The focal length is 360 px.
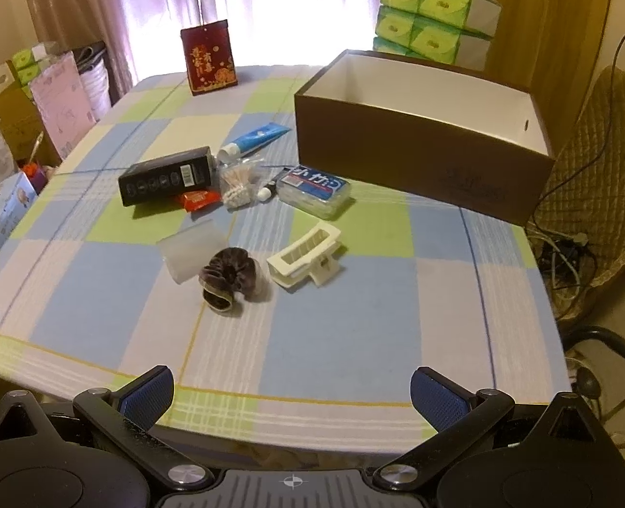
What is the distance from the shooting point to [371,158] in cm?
46.4

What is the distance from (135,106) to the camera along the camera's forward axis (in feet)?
2.345

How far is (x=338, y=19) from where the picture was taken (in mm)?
1360

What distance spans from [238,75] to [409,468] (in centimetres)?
89.0

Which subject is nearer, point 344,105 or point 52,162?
point 344,105

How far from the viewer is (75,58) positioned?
1.222 m

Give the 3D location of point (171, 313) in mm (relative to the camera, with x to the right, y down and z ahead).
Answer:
(-148, 61, 357)

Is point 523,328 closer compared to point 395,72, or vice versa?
point 523,328

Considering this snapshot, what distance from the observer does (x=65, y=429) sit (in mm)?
68

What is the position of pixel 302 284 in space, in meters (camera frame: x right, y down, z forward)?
(-0.011, 0.031, 0.380)

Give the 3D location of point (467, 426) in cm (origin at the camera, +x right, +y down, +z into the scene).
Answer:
(3.6, 3.8, 7.1)

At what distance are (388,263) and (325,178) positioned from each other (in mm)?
138

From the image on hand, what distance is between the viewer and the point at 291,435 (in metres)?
0.276

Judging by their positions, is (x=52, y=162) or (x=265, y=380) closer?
(x=265, y=380)

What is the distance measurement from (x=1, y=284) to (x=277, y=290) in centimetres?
41.5

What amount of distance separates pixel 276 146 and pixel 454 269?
0.336 m

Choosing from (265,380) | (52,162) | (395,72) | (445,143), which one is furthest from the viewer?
(52,162)

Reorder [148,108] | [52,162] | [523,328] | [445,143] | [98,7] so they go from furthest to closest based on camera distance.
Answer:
[98,7] → [52,162] → [148,108] → [445,143] → [523,328]

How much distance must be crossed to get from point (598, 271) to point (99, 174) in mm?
1054

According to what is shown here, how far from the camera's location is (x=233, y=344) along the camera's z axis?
333mm

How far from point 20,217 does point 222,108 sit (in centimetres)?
58.0

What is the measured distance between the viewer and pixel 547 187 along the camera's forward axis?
889 mm

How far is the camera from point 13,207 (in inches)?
25.82
